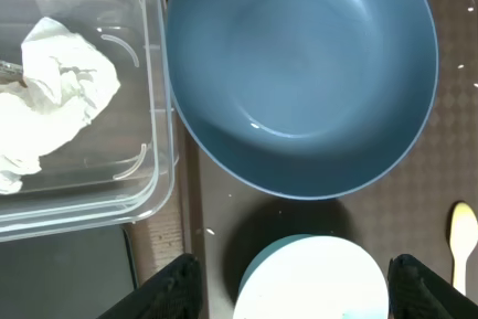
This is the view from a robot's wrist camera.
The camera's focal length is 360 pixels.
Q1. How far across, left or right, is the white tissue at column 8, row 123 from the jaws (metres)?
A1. Close to 0.148 metres to the left.

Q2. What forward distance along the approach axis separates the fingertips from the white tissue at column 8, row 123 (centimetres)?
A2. Around 10.0 centimetres forward.

